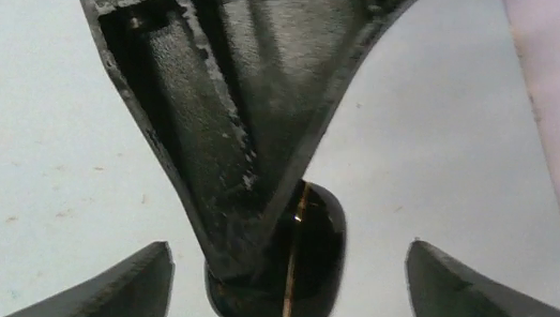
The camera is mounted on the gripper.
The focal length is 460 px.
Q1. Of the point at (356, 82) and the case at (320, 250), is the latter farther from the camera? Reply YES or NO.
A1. NO.

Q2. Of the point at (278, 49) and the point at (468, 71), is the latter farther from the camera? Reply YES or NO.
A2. YES.

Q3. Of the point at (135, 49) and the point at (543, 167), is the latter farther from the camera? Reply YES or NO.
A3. YES.

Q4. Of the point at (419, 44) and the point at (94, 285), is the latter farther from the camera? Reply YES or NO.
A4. NO.

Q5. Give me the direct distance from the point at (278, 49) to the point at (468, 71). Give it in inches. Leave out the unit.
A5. 18.0

